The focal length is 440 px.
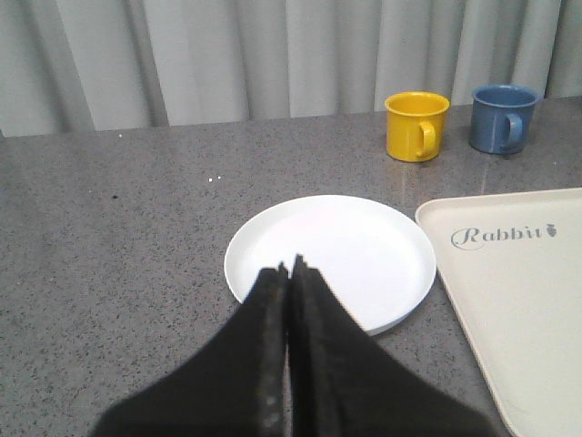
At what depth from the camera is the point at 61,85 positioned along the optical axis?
27.22 inches

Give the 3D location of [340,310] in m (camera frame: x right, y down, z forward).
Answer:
(0.010, 0.024, 0.095)

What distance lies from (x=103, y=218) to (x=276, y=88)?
33.2cm

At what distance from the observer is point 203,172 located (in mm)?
575

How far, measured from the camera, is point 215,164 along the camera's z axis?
1.942 ft

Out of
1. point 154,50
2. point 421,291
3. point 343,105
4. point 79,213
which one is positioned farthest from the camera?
point 343,105

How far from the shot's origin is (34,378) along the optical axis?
0.332m

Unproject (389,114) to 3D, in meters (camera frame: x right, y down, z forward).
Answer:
(0.120, -0.103, 0.546)

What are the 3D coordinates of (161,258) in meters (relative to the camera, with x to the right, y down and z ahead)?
(-0.127, 0.058, 0.437)

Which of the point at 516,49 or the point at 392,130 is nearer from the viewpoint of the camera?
the point at 392,130

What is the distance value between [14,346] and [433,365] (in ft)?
1.062

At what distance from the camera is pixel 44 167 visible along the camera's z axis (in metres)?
0.620

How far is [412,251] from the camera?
40.8cm

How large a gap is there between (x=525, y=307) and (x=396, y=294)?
9.7 centimetres

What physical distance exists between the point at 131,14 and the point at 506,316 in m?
0.605

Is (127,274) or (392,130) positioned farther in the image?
(392,130)

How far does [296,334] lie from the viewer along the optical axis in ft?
0.325

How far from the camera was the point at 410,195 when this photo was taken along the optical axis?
0.498 metres

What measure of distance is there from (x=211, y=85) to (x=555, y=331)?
541mm

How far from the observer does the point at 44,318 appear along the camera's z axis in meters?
0.381

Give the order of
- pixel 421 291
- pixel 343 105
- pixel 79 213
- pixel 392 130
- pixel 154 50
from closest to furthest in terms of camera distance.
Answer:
1. pixel 421 291
2. pixel 79 213
3. pixel 392 130
4. pixel 154 50
5. pixel 343 105

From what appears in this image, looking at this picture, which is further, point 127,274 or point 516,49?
point 516,49

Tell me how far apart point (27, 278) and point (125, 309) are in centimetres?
12.0
